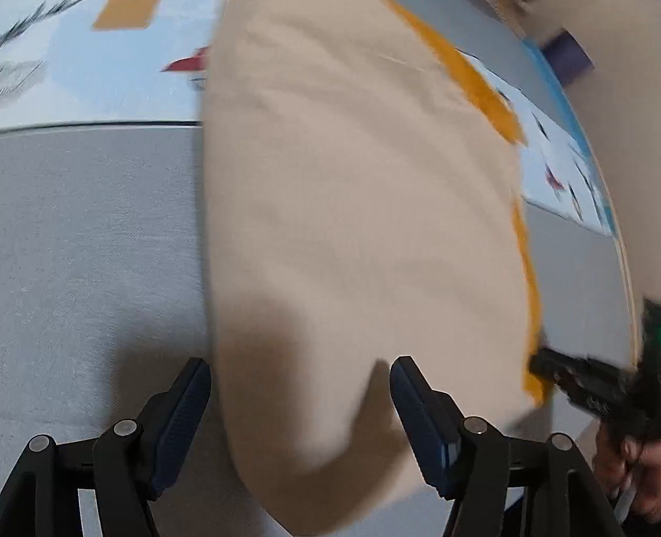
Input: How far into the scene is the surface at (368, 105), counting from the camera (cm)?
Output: 17.5 cm
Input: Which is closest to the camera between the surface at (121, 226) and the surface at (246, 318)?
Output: The surface at (246, 318)
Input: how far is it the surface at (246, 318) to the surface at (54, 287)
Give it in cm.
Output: 12.2 cm
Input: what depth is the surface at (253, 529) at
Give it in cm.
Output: 14.9 cm
